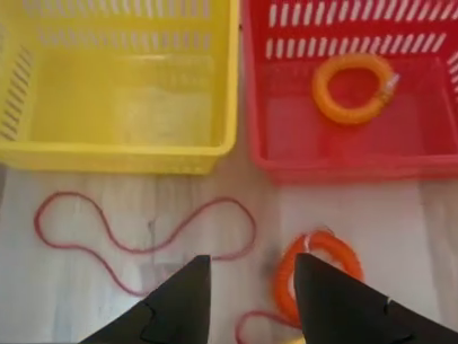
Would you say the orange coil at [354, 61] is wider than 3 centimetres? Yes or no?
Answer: Yes
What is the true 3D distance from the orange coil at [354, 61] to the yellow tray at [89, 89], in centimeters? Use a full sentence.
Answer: Measured point to point, the orange coil at [354, 61] and the yellow tray at [89, 89] are 17.9 centimetres apart.
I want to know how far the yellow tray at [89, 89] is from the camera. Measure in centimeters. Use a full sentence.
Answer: The estimated depth of the yellow tray at [89, 89] from the camera is 24.9 centimetres.
